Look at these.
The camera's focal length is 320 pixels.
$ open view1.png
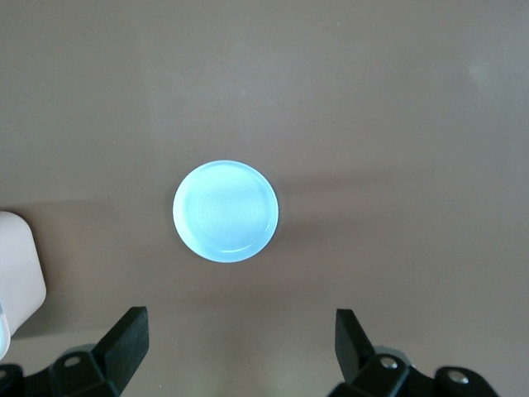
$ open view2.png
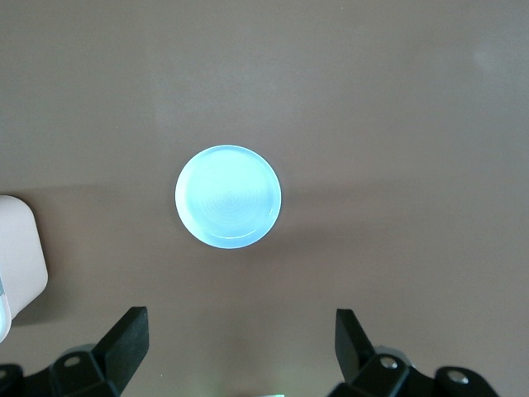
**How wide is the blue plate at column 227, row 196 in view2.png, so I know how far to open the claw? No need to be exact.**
about 19cm

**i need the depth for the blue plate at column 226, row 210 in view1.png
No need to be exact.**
about 58cm

